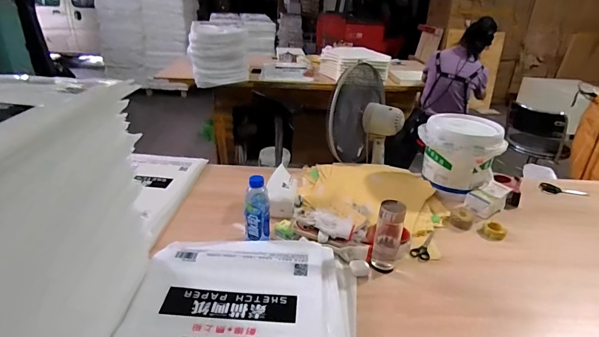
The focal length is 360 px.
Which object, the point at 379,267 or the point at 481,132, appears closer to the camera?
the point at 379,267

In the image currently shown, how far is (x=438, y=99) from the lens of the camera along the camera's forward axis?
2.279 m

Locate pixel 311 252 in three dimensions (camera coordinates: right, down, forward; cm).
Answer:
(2.9, 21.1, 90.9)

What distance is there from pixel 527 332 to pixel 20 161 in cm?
92.8

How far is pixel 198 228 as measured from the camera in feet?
3.550

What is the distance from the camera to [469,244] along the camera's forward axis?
105.4 centimetres

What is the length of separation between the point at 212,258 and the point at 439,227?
689mm

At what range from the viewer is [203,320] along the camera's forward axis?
725mm

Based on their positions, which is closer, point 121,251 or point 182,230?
point 121,251

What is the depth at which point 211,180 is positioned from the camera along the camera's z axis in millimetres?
1251

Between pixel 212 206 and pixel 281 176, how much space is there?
9.47 inches

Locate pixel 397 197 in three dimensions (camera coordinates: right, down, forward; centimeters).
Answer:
(32.1, 9.5, 119.1)

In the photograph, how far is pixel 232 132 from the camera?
2650 millimetres

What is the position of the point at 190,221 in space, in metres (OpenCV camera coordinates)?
(-0.330, 0.159, 1.100)

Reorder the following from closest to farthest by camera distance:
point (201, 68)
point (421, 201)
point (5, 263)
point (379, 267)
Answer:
point (5, 263) < point (379, 267) < point (421, 201) < point (201, 68)

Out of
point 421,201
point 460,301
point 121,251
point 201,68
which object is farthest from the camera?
point 201,68

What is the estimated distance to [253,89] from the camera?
8.298ft

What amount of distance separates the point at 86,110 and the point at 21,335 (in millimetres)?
301

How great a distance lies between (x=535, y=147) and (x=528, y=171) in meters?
0.650

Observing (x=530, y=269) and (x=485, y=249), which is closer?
(x=530, y=269)

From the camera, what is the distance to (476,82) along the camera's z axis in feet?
7.382

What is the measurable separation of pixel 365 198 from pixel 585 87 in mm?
1700

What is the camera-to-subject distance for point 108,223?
0.642 meters
